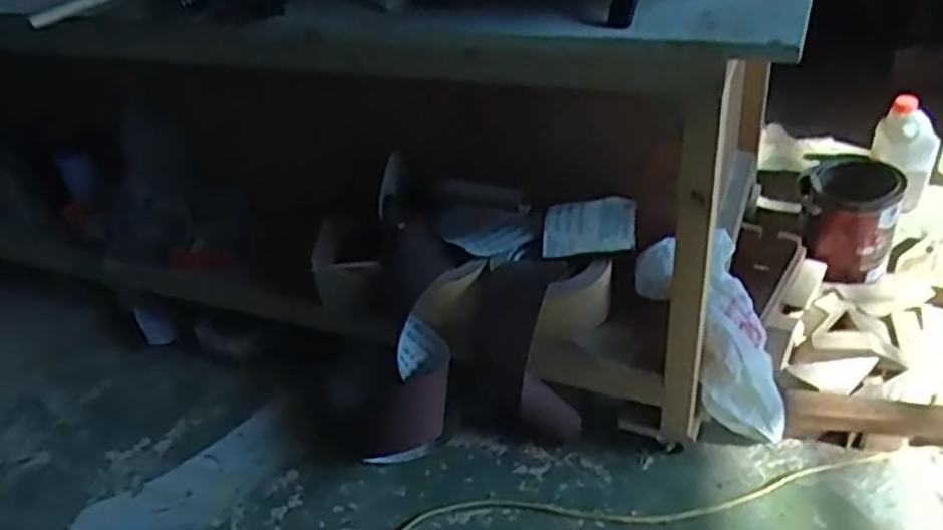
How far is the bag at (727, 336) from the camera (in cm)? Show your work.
Edge pixels: (673, 237), (744, 437)
Real size ≈ 32.4 cm
Size in pixels = √((744 - 673)² + (437 - 237)²) = 212 px
Focal length ≈ 760 px
Distance = focal length · real size / size in pixels = 760 · 32.4 / 212 = 116.2 cm
